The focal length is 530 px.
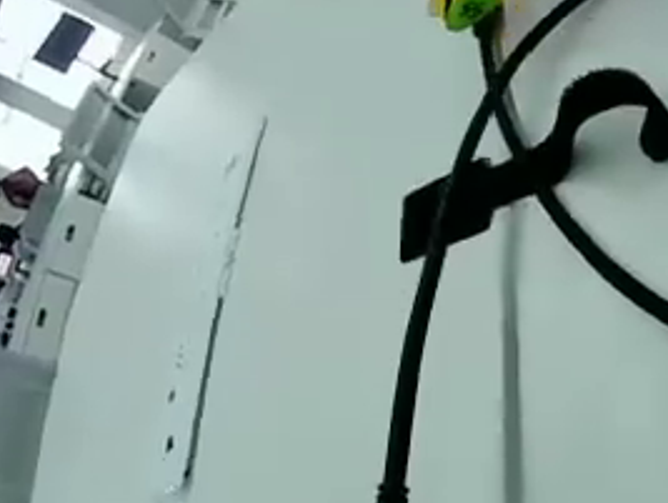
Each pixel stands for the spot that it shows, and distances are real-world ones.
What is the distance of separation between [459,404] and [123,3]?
4.65 m

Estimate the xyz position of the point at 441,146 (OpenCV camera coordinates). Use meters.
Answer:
(0.047, -0.047, 0.229)

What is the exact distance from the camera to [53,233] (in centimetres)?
226.3

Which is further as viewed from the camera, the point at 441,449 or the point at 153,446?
the point at 153,446

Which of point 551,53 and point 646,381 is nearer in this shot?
point 646,381

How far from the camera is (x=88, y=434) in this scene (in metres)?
0.49

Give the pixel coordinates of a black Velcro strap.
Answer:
(459, 211)

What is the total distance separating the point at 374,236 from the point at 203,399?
6.07 inches

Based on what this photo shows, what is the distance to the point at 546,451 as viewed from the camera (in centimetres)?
13.3

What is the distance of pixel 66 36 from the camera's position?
3.91 metres

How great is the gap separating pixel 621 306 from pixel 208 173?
41.0 centimetres

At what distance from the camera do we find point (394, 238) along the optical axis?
227mm

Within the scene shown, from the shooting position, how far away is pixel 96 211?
2278mm

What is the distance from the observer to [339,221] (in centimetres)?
26.8

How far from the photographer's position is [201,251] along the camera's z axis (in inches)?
16.06

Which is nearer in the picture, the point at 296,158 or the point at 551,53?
the point at 551,53

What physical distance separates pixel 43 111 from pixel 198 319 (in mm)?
6415

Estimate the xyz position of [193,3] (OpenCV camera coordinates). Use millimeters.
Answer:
(-924, -1628, 3094)

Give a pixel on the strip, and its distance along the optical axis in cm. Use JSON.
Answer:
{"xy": [206, 321], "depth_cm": 34.3}
